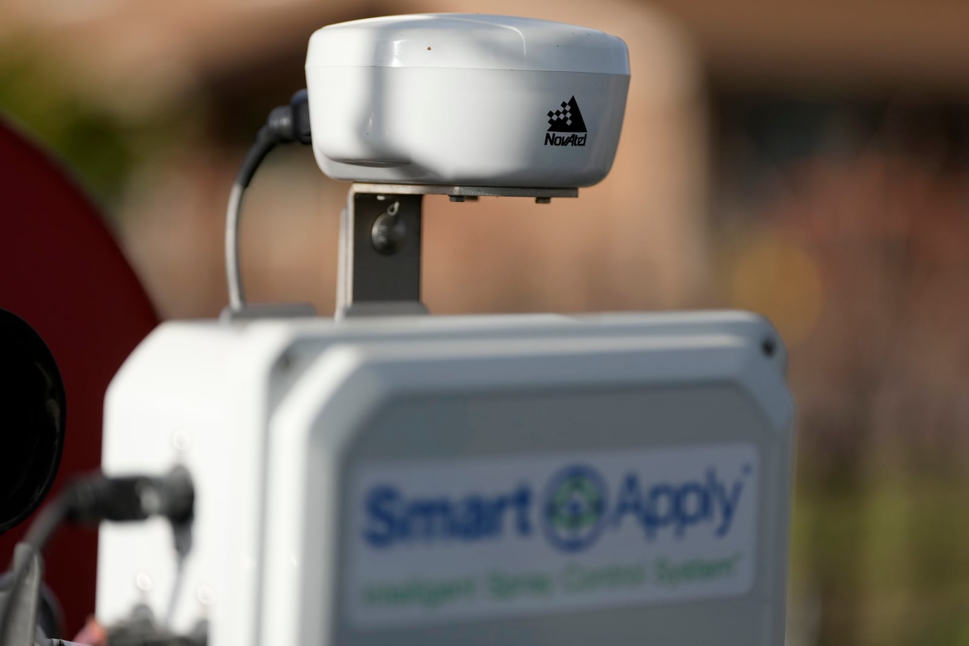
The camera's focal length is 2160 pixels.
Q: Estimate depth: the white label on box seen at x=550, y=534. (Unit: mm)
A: Roughly 976 mm from the viewpoint.
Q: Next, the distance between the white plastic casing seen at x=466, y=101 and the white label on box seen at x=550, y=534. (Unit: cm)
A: The distance is about 22.0 cm.
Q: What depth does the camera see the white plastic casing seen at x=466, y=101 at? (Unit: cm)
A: Close to 105.1 cm.
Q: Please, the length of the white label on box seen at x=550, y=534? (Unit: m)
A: I'd say 0.184 m.
